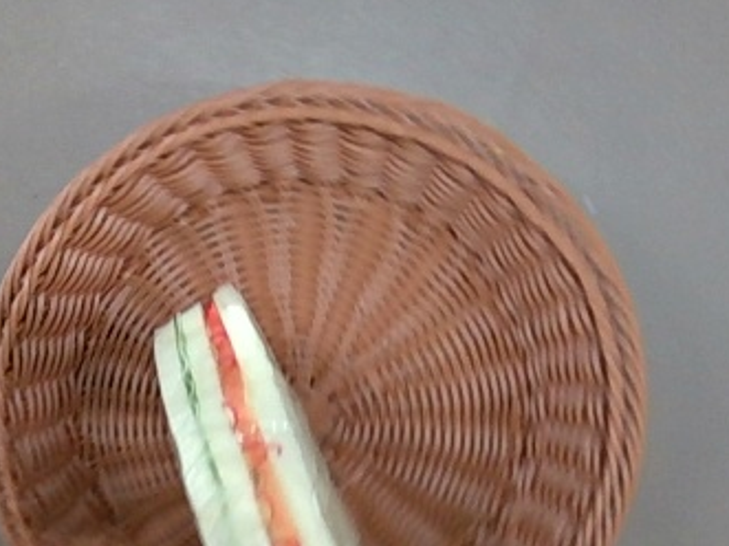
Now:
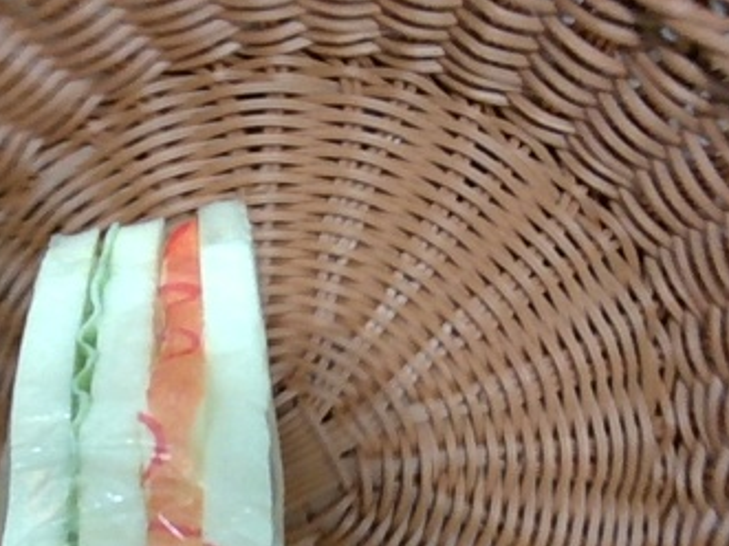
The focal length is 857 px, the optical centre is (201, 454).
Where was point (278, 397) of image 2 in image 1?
[286, 378]
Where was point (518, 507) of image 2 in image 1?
[439, 389]
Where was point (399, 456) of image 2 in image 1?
[362, 387]
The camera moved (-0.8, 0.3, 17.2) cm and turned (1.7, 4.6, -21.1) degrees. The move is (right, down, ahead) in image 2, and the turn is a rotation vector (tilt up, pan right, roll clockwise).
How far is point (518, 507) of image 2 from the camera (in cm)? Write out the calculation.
Match in image 1: (439, 389)
Lens distortion: small
With the camera's turn undone = (439, 389) rotated by (-1.7, -4.6, 21.1) degrees = (370, 491)
Disparity in x = 370 - 518 = -148 px
Pixels from centre = 370 - 201 = 169 px
Depth = (focal length * move right - pixels from centre * move ahead) / disparity = (857 * (-0.8) - 169 * 17.2) / (-148) = (-685.6 - 2906.8) / (-148) = -3592.4 / (-148) = 24.3 cm
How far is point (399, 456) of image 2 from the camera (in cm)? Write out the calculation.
Match in image 1: (362, 387)
Lens distortion: small
With the camera's turn undone = (362, 387) rotated by (-1.7, -4.6, 21.1) degrees = (302, 462)
Disparity in x = 302 - 399 = -97 px
Pixels from centre = 302 - 201 = 101 px
Depth = (focal length * move right - pixels from centre * move ahead) / disparity = (857 * (-0.8) - 101 * 17.2) / (-97) = (-685.6 - 1737.2) / (-97) = -2422.8 / (-97) = 25.0 cm
